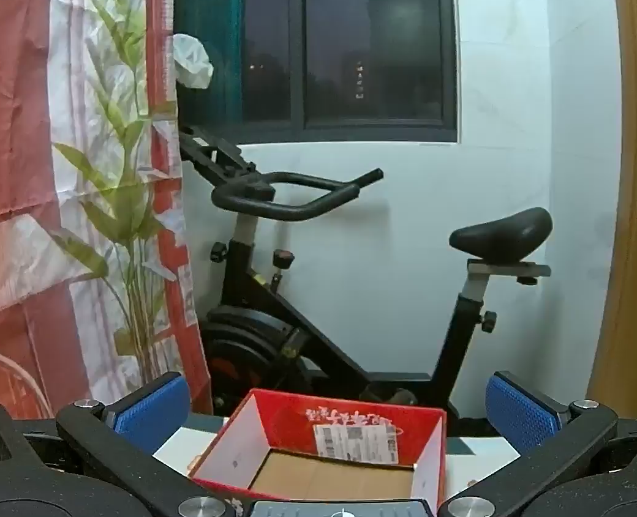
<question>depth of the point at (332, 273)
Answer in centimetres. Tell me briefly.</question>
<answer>Measured from the camera, the point at (332, 273) is 142.4 centimetres away.</answer>
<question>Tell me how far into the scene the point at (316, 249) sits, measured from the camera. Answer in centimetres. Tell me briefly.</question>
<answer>The point at (316, 249) sits 142.1 centimetres from the camera.</answer>
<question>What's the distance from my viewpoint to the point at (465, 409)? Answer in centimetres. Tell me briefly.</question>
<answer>Seen from the camera, the point at (465, 409) lies at a depth of 144.6 centimetres.</answer>
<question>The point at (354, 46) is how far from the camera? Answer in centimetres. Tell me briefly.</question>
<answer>In camera coordinates, the point at (354, 46) has a depth of 138.4 centimetres.</answer>
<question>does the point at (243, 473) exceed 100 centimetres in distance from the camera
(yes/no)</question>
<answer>no</answer>
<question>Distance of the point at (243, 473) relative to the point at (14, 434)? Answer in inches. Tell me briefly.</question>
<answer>Between the point at (14, 434) and the point at (243, 473), the distance is 25.2 inches.</answer>
